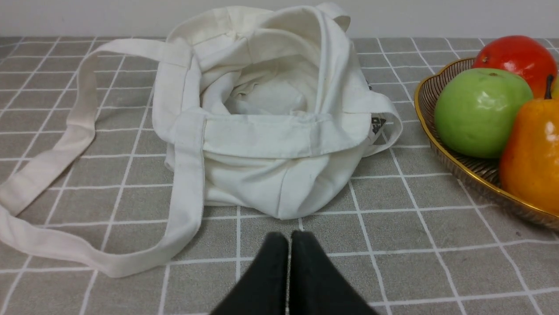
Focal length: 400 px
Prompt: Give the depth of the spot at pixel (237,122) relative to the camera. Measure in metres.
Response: It's about 0.28 m away.

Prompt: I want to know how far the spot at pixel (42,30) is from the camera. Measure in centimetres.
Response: It's roughly 51 cm from the lens.

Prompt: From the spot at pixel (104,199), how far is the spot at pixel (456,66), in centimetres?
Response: Approximately 36 cm.

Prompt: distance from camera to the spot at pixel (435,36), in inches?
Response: Depth: 21 in.

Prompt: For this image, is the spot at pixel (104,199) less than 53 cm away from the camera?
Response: yep

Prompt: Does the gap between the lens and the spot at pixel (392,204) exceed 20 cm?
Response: yep

